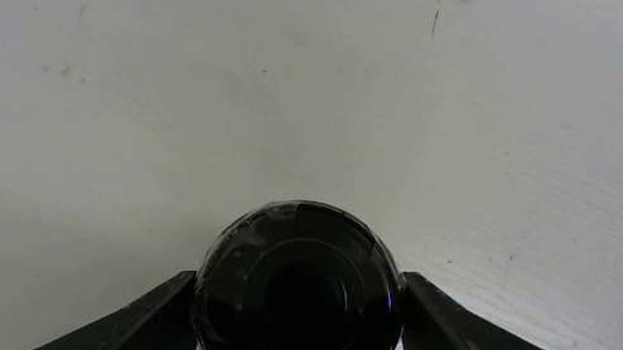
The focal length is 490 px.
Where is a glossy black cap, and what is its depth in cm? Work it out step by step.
Location: (300, 286)
Edges: (193, 303), (397, 309)
Apparent size = √((397 − 193)² + (309 − 303)²) = 204 px
Actual size ≈ 5.5 cm
Distance = focal length × actual size ÷ apparent size = 490 × 5.5 ÷ 204 = 13.2 cm
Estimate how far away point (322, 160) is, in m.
0.253
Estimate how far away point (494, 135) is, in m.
0.259
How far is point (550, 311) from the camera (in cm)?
24.4
